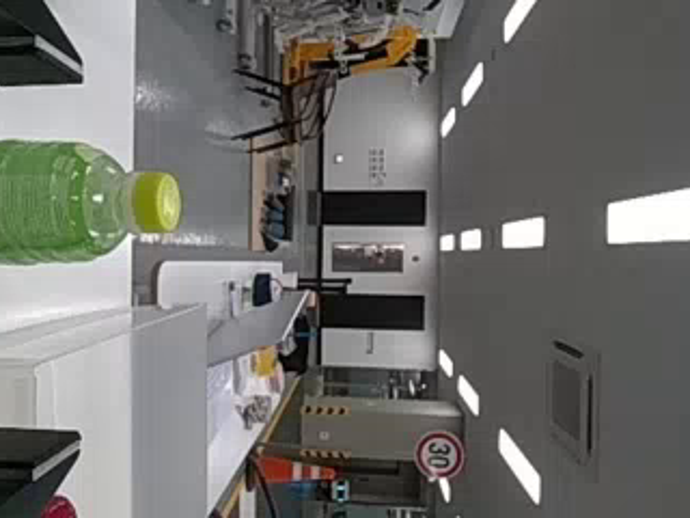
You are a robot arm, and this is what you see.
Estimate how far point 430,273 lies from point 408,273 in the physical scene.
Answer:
0.38 meters
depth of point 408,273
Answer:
7.83 meters
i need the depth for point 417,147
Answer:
7.92 meters
